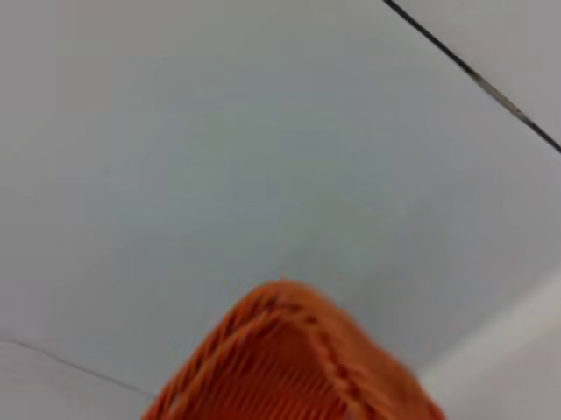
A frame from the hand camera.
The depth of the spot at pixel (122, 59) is 28.2cm.
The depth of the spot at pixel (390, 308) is 41.6cm.
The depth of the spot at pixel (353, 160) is 34.0cm.
